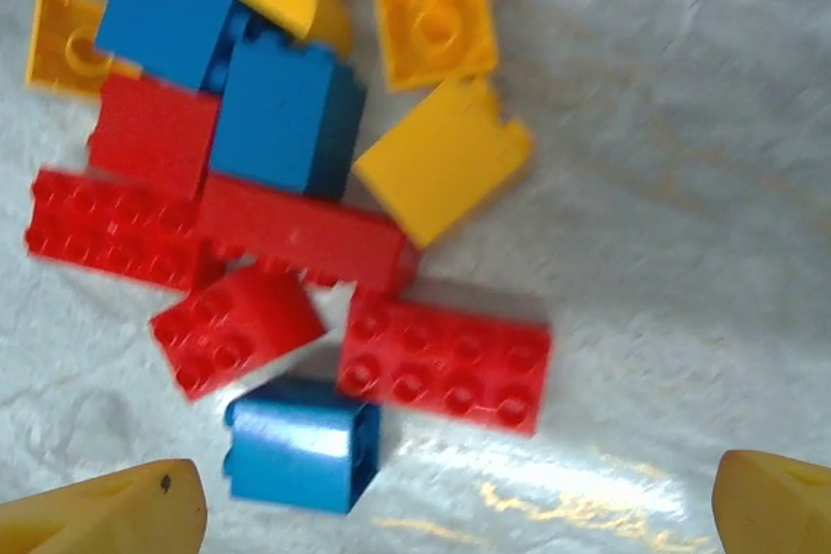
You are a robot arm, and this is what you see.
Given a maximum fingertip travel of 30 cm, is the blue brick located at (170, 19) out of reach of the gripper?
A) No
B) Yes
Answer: A)
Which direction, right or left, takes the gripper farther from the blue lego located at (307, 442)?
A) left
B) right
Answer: B)
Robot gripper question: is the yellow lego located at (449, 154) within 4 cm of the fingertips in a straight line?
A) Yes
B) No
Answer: B)
